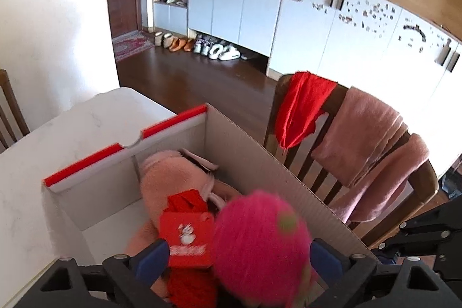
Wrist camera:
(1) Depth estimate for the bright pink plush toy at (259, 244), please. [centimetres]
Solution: Estimated at 15.2 cm.
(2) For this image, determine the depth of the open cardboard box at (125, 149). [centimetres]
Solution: That's 24.0 cm.
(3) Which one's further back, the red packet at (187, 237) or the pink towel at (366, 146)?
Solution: The pink towel sits farther back.
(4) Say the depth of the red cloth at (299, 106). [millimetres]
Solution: I'd say 557 mm.
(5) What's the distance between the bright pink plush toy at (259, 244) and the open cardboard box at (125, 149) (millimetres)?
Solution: Just about 172 mm.
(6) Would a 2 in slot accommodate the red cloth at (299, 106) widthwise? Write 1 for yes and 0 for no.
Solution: 0
